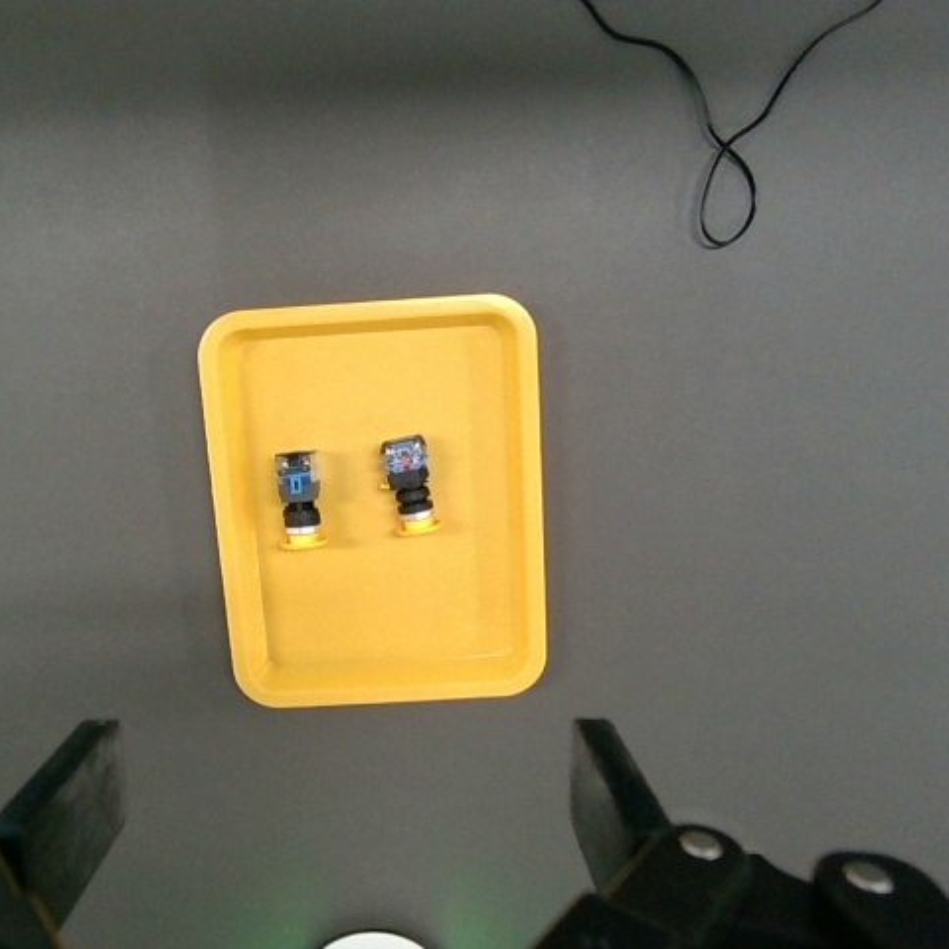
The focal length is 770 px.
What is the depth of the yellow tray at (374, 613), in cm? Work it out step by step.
Real span: about 33.4 cm
Edges: (364, 302), (389, 701)
Apparent span = sqrt((389 - 364)^2 + (701 - 302)^2) = 400 px
Distance from the camera = focal length * real span / apparent span = 770 * 33.4 / 400 = 64.3 cm
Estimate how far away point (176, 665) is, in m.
0.685
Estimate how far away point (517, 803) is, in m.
0.700
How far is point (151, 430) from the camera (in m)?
0.646
